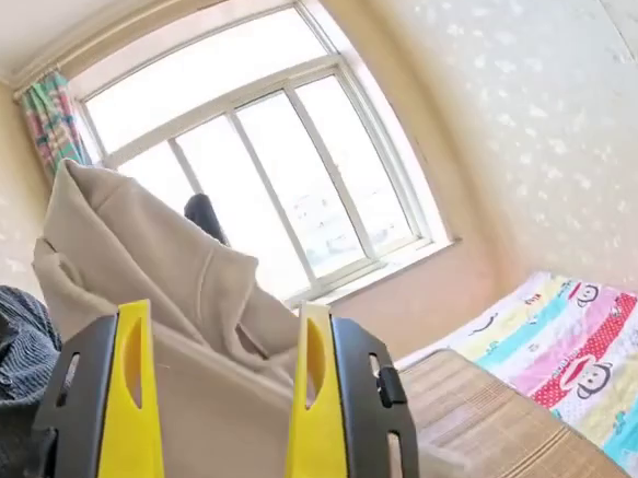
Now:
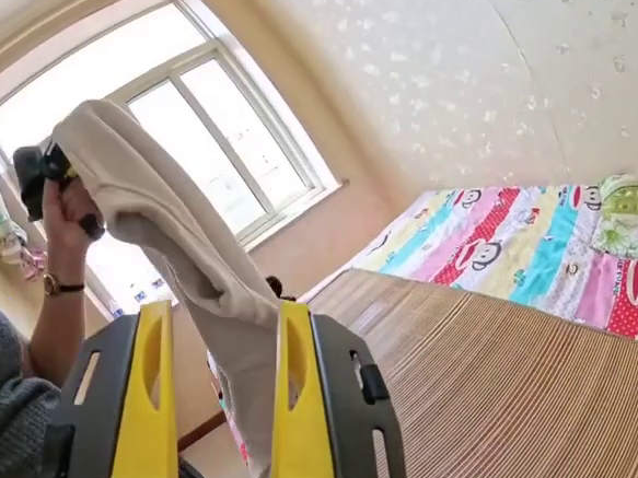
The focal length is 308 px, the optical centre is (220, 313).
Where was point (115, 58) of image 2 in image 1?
[229, 60]
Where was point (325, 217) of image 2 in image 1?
[427, 273]
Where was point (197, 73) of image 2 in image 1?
[314, 89]
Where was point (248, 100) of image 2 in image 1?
[366, 127]
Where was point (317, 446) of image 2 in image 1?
moved
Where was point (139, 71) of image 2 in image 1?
[252, 77]
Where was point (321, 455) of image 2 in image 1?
moved
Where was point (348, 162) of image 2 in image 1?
[464, 218]
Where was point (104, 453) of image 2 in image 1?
on the gripper
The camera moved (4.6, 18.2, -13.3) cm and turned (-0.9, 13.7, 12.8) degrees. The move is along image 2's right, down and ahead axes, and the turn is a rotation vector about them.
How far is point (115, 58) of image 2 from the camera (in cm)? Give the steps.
Match in image 1: (229, 60)
Lens distortion: too large to triangulate
Depth ≈ 182.3 cm
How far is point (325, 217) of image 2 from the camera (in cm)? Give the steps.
Match in image 1: (427, 273)
Lens distortion: too large to triangulate
Depth ≈ 224.3 cm
